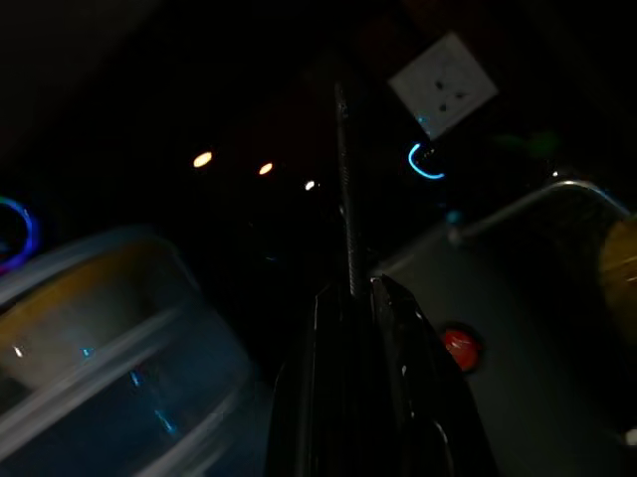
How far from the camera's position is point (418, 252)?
36.0 cm

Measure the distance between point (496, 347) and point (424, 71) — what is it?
29.4 cm

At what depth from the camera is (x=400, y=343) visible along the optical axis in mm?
75

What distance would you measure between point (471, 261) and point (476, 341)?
0.068 metres

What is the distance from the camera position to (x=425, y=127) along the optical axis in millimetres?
446

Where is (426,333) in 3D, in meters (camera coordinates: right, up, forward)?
(0.020, -0.018, 0.078)

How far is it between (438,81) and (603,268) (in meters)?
0.252

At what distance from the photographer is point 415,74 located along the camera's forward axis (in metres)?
0.442

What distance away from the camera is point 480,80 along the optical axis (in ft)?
1.419

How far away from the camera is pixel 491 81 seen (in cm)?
43.1

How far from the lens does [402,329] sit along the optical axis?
78 mm

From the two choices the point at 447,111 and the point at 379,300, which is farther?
the point at 447,111

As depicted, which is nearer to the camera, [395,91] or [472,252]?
[472,252]

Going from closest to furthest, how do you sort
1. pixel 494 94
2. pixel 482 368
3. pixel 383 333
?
pixel 383 333 → pixel 482 368 → pixel 494 94

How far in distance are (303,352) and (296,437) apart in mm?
17

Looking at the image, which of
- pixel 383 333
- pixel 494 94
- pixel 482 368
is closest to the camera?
pixel 383 333

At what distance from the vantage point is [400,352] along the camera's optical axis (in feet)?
0.241

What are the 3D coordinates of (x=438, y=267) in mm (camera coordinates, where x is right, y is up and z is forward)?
(99, -25, 349)

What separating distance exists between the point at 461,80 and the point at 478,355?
284 millimetres

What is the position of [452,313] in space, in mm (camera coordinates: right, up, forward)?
(111, -65, 348)

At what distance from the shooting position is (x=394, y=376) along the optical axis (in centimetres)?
7.1

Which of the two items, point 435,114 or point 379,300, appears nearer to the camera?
point 379,300

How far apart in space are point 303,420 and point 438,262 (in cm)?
30.3
